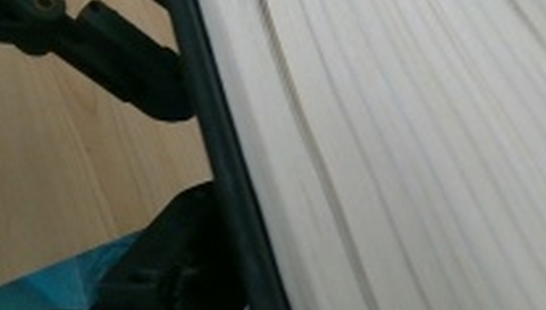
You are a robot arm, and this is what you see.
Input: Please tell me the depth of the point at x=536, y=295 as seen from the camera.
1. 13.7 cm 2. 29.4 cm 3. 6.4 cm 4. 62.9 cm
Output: 3
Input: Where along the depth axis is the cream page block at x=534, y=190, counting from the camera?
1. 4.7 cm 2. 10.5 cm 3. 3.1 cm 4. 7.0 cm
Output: 4
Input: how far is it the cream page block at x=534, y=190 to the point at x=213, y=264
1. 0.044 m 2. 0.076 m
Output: 1
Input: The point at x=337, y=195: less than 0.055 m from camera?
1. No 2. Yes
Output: 1
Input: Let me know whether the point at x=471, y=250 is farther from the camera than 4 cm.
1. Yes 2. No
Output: 1
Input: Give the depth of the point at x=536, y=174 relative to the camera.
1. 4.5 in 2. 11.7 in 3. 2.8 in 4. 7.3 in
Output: 3
